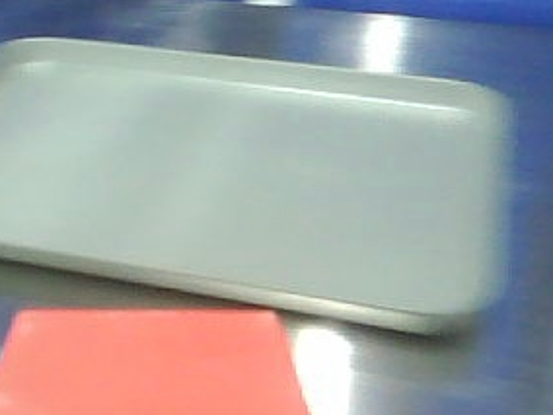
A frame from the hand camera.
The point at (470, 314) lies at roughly 19.6 in from the camera.
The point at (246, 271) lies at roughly 20.2 in from the camera.
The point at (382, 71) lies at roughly 28.6 in from the camera.
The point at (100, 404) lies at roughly 3.7 in from the camera.
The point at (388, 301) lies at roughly 19.7 in from the camera.
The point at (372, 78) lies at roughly 26.3 in from the camera.
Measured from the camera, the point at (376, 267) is 20.6 in away.
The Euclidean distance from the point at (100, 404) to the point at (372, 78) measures 23.1 in.
